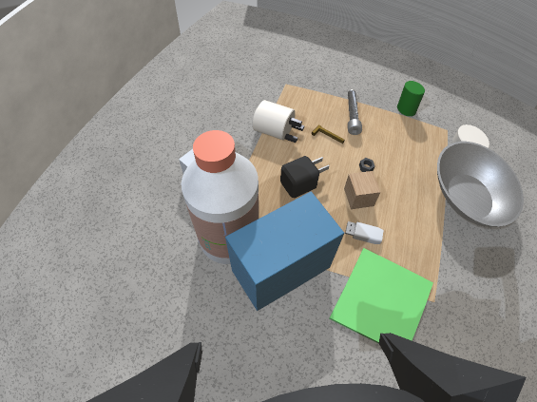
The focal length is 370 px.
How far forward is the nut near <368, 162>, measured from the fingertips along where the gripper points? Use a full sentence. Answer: The gripper's remaining advance to be level with the nut near <368, 162> is 11.6 in.
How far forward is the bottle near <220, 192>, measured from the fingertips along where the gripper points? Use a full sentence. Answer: The gripper's remaining advance to be level with the bottle near <220, 192> is 5.6 in.
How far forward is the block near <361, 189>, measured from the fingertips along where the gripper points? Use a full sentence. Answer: The gripper's remaining advance to be level with the block near <361, 189> is 9.4 in.
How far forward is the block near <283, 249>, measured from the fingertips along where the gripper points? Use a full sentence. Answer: The gripper's remaining advance to be level with the block near <283, 249> is 5.8 in.
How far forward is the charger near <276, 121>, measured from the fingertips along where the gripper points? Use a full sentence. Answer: The gripper's remaining advance to be level with the charger near <276, 121> is 12.1 in.
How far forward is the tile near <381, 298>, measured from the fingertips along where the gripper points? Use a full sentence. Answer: The gripper's remaining advance to be level with the tile near <381, 298> is 7.0 in.
